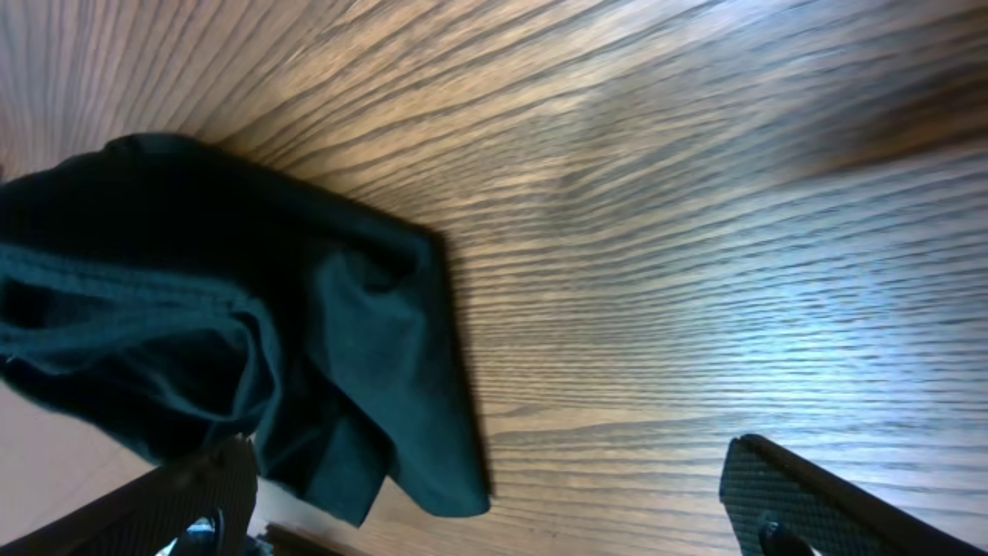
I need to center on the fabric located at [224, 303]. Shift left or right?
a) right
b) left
b
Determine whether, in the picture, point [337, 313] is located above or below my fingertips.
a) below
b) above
b
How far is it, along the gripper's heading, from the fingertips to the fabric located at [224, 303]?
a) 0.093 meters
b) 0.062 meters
a
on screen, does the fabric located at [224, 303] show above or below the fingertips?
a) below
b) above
b
